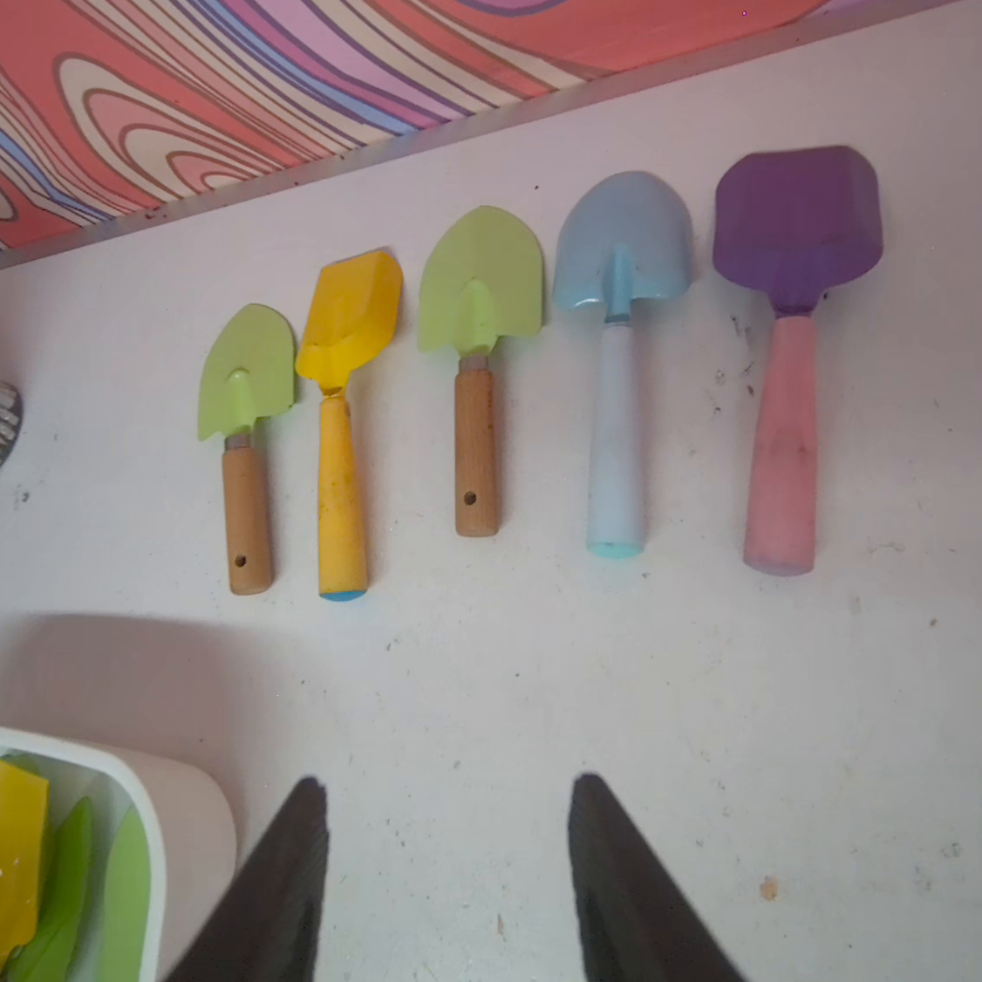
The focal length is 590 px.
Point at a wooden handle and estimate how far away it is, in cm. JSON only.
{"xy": [475, 384], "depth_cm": 30.5}
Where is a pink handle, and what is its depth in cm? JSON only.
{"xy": [783, 449], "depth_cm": 24.2}
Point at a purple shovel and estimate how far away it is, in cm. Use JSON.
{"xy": [801, 242], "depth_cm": 26.3}
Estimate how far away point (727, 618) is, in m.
0.257
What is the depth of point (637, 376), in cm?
28.3
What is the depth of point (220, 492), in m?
0.375
